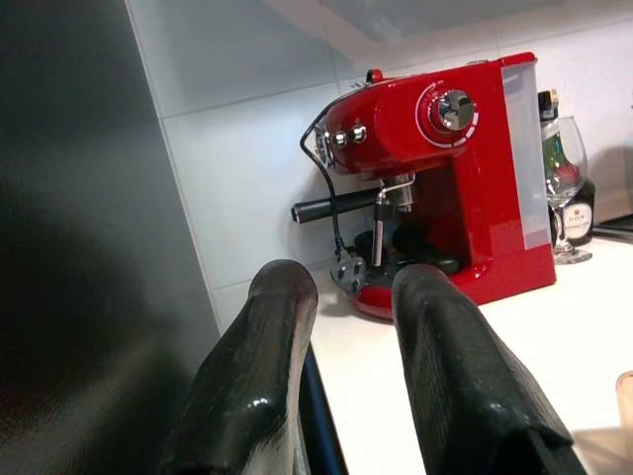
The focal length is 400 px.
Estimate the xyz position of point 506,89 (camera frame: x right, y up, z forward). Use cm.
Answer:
(21.9, 17.3, 46.2)

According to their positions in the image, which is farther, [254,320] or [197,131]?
[197,131]

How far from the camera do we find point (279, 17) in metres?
0.644

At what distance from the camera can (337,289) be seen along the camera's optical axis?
0.656 m

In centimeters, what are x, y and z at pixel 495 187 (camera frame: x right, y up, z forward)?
(20.9, 6.0, 47.2)

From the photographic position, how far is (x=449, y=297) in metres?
0.078

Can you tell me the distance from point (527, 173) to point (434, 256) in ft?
0.496

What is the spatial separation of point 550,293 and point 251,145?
1.589 ft

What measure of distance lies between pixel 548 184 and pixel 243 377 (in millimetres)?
639

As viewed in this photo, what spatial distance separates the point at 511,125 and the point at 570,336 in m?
0.245

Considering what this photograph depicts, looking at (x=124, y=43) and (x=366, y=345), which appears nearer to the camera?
(x=366, y=345)

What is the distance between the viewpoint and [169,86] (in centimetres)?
63.6

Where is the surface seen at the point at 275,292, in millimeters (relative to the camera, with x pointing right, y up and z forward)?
(-9, -11, 81)

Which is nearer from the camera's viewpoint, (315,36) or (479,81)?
(479,81)

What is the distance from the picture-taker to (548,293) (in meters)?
0.485

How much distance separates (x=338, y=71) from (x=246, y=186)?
24.6 centimetres

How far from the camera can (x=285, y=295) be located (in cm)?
8.0

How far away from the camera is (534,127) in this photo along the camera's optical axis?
0.477 meters

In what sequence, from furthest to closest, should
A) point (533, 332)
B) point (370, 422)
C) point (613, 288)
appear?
point (613, 288)
point (533, 332)
point (370, 422)

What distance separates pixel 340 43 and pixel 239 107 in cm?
20.0

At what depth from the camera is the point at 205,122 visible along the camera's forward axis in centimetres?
64.9

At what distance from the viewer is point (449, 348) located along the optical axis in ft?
0.215

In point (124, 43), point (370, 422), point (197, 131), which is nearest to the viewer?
point (370, 422)
